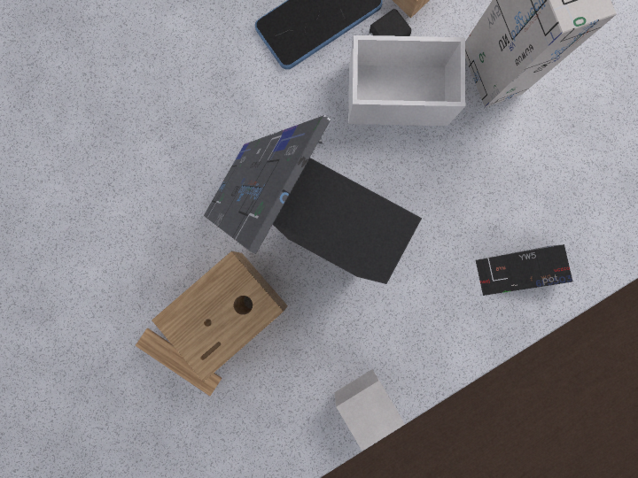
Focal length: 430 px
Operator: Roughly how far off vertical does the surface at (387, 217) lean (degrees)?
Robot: Approx. 90 deg.
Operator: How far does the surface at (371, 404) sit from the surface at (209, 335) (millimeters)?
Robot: Approx. 176mm.
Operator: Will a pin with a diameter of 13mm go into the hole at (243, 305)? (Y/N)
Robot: Y.
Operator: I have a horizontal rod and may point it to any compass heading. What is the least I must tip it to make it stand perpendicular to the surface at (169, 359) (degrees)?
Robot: Approx. 90 deg.
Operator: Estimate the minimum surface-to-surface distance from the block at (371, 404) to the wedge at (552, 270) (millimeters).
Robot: Approx. 150mm.
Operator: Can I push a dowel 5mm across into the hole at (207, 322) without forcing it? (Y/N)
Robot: Y.
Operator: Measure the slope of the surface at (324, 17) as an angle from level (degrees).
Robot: Approx. 0 deg.
